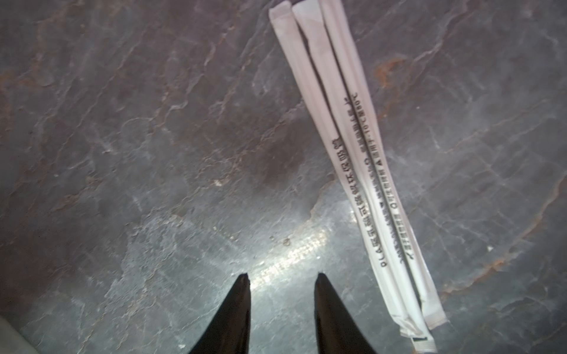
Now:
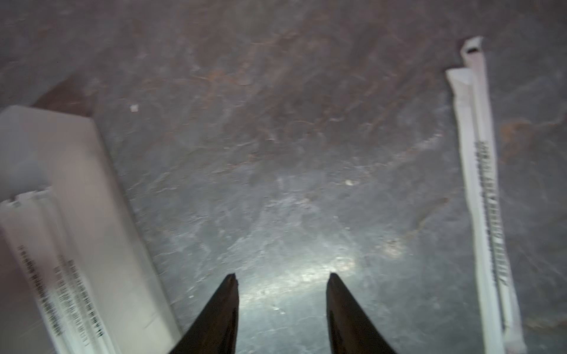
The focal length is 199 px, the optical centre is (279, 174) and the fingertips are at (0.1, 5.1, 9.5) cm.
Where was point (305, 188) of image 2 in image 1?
[169, 203]
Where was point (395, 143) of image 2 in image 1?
[258, 120]
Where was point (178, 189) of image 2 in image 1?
[18, 242]
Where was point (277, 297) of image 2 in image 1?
[179, 334]
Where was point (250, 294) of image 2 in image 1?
[149, 339]
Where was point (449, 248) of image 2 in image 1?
[348, 231]
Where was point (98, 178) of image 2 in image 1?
out of view
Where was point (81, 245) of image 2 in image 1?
out of view
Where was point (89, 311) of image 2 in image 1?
out of view
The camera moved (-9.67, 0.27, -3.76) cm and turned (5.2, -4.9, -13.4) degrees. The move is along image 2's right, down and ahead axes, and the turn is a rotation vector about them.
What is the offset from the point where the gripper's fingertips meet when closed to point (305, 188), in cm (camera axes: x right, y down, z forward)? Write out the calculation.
Match in image 1: (169, 203)
Lens distortion: small
With the camera's turn undone = (169, 203) rotated by (-5.2, 4.9, 13.4) degrees = (183, 196)
Parallax in x = 183 - 305 = -122 px
Pixels from centre = 183 - 279 = -96 px
Depth = (focal length * move right - pixels from centre * move ahead) / parallax = (199 * (-9.67) - (-96) * (-3.76)) / (-122) = (-1924.33 - 360.96) / (-122) = -2285.29 / (-122) = 18.7 cm
Right of the camera = (x - centre x) * depth / focal length = (305 - 279) * 18.7 / 199 = 2.4 cm
Down from the camera = (y - centre y) * depth / focal length = (188 - 174) * 18.7 / 199 = 1.3 cm
Offset = (right, down, depth) - fingertips = (2.4, 1.3, 18.7) - (0.1, 5.1, 9.5) = (2.3, -3.8, 9.2) cm
Would closing now pinch that exact spot? no
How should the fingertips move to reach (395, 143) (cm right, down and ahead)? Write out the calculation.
Match in image 1: (258, 120)
Lens distortion: small
With the camera's turn undone = (258, 120) rotated by (-5.2, 4.9, 13.4) degrees = (286, 138)
Parallax in x = 286 - 395 = -109 px
Pixels from centre = 286 - 279 = 7 px
Depth = (focal length * move right - pixels from centre * move ahead) / parallax = (199 * (-9.67) - 7 * (-3.76)) / (-109) = (-1924.33 - (-26.32)) / (-109) = -1898.01 / (-109) = 17.4 cm
Right of the camera: about 10.2 cm
Down from the camera: about -2.5 cm
Offset = (right, down, depth) - fingertips = (10.2, -2.5, 17.4) - (0.1, 5.1, 9.5) = (10.1, -7.6, 7.9) cm
Would closing now pinch that exact spot? no
